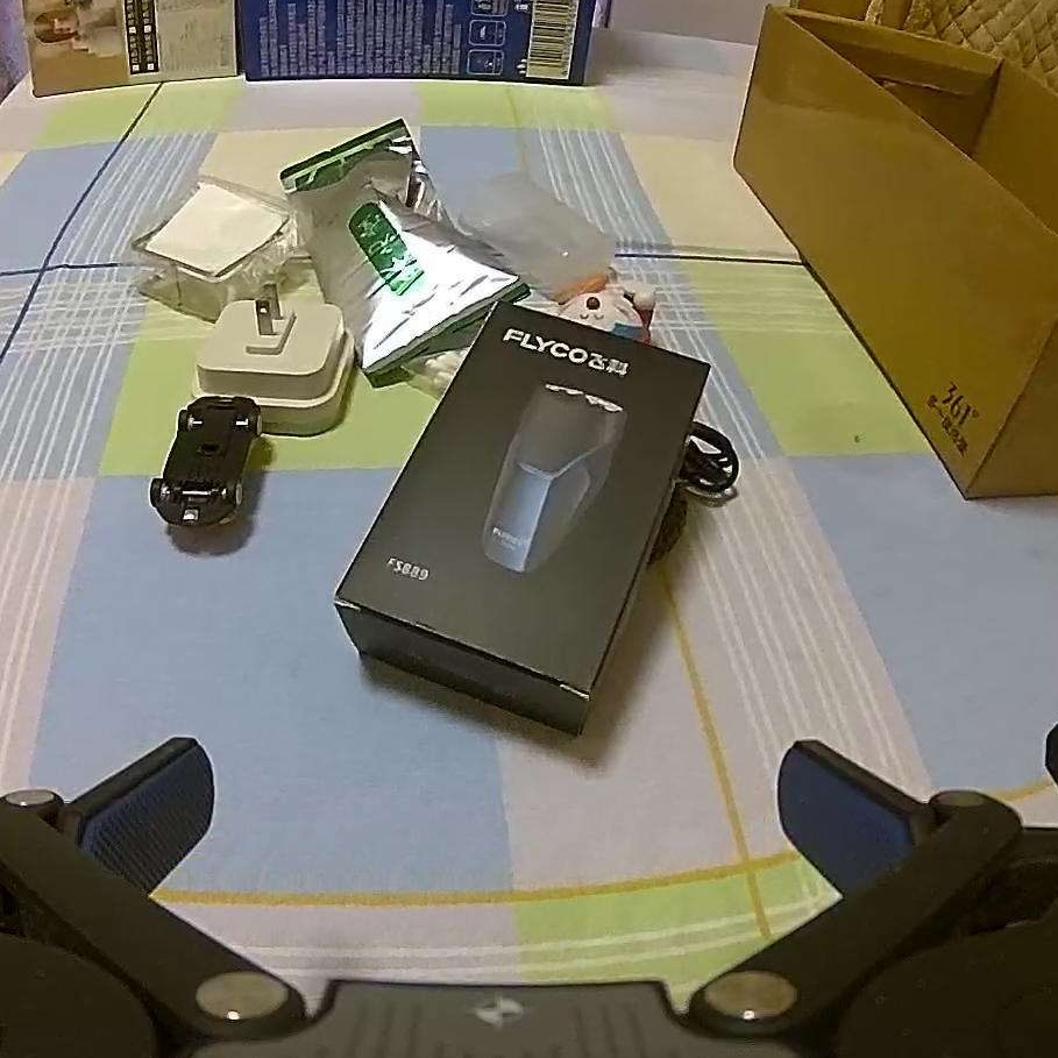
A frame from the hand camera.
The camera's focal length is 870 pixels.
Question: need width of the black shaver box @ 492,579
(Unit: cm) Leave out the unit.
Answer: 7.8

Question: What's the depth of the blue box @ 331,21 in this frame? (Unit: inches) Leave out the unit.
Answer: 23.0

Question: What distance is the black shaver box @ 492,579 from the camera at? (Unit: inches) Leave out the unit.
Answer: 9.7

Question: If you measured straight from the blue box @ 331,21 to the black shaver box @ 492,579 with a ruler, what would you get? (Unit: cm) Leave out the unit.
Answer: 55.1

